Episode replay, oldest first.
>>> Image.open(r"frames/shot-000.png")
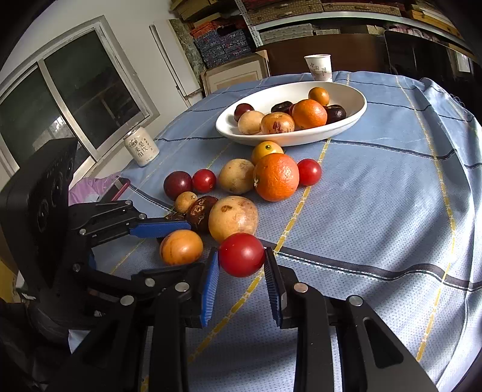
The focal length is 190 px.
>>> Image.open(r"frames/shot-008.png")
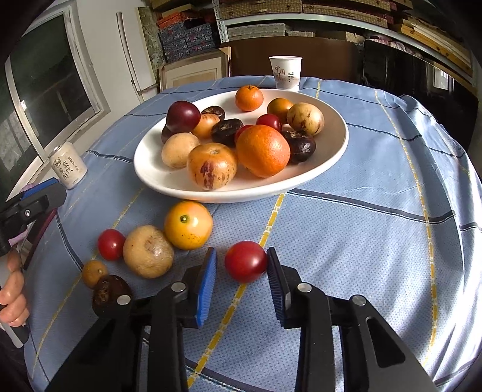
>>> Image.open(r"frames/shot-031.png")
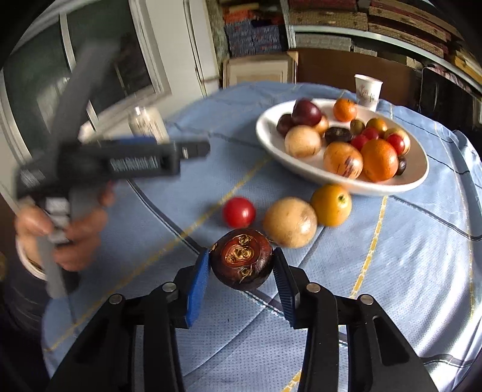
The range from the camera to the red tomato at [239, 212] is 15.9 cm.
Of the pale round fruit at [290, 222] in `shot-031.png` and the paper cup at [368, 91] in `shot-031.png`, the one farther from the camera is the paper cup.
